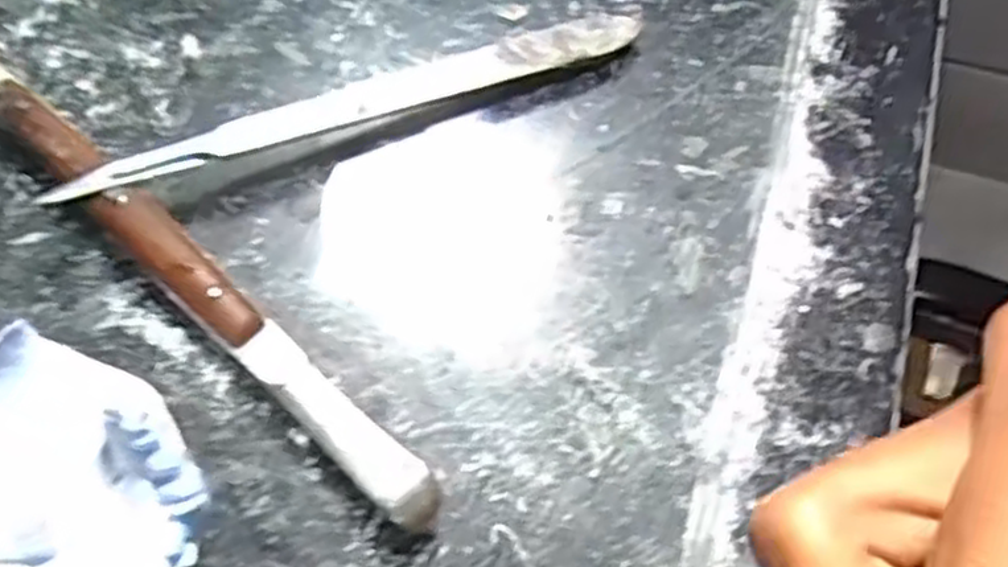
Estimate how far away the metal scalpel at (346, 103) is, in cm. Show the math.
Opposite edges: (63, 204), (636, 14)
Actual size ≈ 13.5 cm
Size in the image = √((636 − 63)² + (204 − 14)²) = 604 px
Focal length ≈ 950 px
Distance = focal length × actual size ÷ size in the image = 950 × 13.5 ÷ 604 = 21.2 cm
